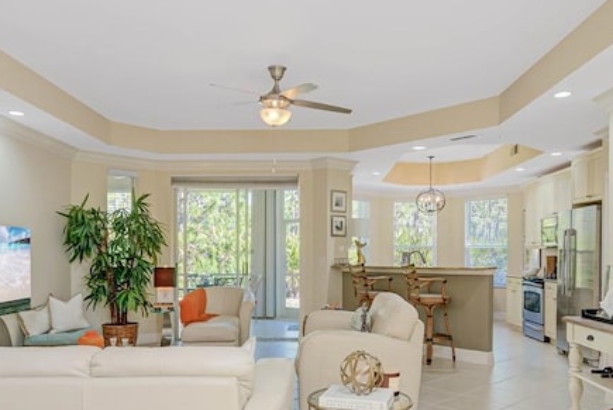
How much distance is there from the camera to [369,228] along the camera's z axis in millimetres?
10837

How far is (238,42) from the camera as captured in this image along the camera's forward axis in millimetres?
4059

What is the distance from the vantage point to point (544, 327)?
7578 mm

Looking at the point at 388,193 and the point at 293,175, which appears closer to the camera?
the point at 293,175

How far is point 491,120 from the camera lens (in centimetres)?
542

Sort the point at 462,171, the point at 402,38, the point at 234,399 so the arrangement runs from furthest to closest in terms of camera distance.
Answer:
the point at 462,171, the point at 402,38, the point at 234,399

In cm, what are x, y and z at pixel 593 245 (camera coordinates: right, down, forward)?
(322, 46, 603)

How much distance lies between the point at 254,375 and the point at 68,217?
466 centimetres

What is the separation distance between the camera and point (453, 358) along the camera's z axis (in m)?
6.37

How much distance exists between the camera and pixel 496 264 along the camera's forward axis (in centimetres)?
1033

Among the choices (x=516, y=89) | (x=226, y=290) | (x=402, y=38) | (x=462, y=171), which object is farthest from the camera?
(x=462, y=171)

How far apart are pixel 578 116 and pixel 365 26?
250 cm

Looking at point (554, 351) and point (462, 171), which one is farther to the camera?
point (462, 171)

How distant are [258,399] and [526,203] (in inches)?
312

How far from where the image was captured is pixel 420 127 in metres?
6.08

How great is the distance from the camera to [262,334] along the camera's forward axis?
27.2ft

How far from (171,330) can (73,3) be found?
4568 mm

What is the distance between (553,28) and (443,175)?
6.35m

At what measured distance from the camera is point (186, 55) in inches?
169

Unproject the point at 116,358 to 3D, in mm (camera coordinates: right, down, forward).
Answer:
(-832, 672, 2322)

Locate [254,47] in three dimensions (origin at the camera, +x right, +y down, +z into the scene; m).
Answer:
(-0.39, -1.18, 4.14)

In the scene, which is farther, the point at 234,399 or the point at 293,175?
the point at 293,175

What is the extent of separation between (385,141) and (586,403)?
11.4 feet
